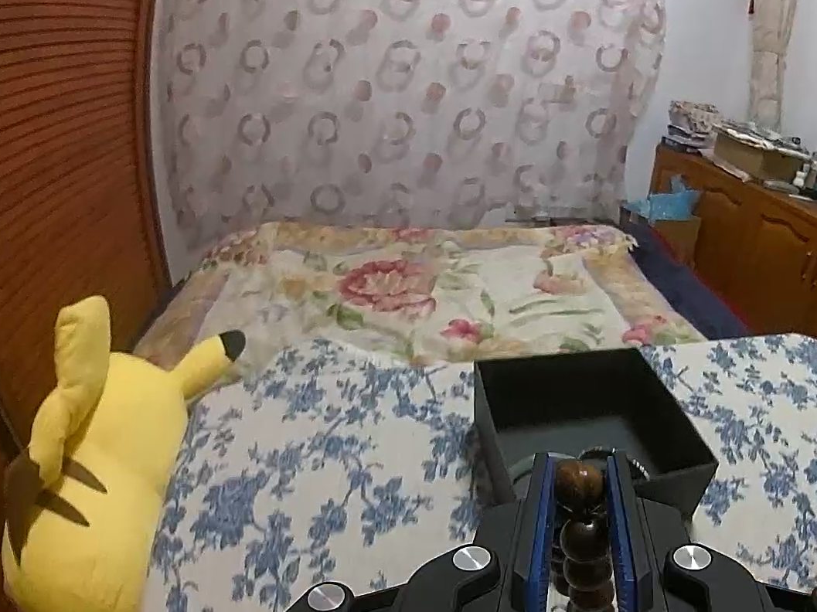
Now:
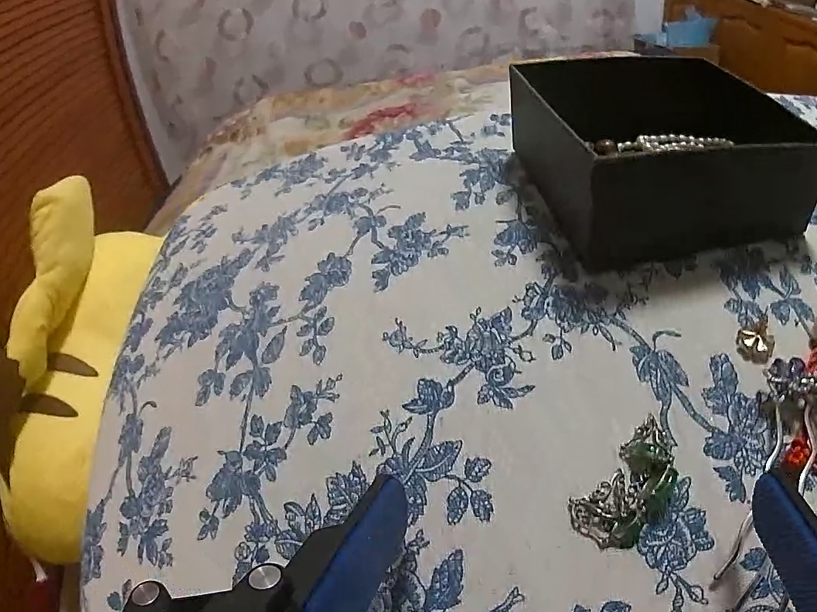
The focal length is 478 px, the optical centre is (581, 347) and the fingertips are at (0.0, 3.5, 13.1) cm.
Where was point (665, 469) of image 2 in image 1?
out of view
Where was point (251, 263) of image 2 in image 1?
[267, 487]
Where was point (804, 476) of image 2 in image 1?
out of view
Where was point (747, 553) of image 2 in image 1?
out of view
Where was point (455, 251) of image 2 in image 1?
[423, 521]
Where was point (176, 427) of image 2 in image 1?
[217, 610]
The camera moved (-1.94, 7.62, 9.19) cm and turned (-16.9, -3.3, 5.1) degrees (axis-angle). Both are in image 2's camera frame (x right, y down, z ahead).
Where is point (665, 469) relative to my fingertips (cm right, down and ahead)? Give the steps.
Same point in image 1: out of view, so can't triangulate
Depth ~ 13.9 cm
Right of the camera ~ 2.5 cm
Down from the camera ~ 3.7 cm
From the fingertips = (right, down, depth) - fingertips = (2.5, 3.7, 13.9) - (0.0, 3.5, 13.1) = (2.5, 0.2, 0.8) cm
If I closed now, would that point be between the fingertips? maybe
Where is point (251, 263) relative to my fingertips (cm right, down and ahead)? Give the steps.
Same point in image 1: (267, 487)
Lens distortion: too large to triangulate
Depth ~ 20.7 cm
Right of the camera ~ -17.6 cm
Down from the camera ~ -4.5 cm
From the fingertips = (right, down, depth) - fingertips = (-17.6, -4.5, 20.7) - (0.0, 3.5, 13.1) = (-17.6, -8.0, 7.6) cm
If I closed now, would that point be between the fingertips? no
